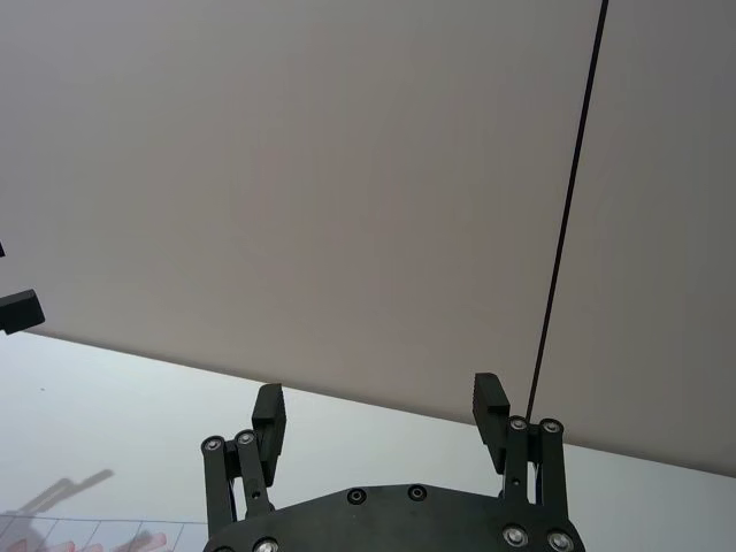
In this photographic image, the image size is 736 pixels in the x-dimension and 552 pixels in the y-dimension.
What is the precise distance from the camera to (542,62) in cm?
32.2

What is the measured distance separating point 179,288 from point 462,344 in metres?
0.32

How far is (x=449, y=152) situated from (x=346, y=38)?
121 millimetres

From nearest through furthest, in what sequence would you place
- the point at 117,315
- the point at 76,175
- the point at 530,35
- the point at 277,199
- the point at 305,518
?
the point at 305,518
the point at 530,35
the point at 277,199
the point at 76,175
the point at 117,315

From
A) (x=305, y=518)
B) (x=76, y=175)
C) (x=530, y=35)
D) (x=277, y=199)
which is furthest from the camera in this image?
(x=76, y=175)

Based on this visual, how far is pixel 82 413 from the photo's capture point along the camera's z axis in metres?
0.45

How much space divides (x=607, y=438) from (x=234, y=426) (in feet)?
1.15

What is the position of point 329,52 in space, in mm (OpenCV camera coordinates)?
(-30, -181, 364)

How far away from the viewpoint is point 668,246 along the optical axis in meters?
0.34

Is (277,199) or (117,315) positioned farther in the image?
(117,315)

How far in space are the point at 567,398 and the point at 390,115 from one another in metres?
0.29

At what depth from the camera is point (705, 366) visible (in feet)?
1.19

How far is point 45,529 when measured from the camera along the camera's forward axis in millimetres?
344

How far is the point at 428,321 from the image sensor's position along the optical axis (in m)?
0.42

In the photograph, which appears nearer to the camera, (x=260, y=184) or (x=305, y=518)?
(x=305, y=518)

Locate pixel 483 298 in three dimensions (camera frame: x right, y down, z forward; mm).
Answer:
(103, 19, 400)

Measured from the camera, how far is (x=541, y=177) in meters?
0.35

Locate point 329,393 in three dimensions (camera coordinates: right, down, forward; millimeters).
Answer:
(-41, 128, 495)

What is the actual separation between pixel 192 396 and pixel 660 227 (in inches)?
18.01

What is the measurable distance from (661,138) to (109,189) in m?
0.52

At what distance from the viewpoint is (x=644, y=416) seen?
0.40 metres

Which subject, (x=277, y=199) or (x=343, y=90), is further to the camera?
(x=277, y=199)

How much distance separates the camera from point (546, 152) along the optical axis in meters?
0.34
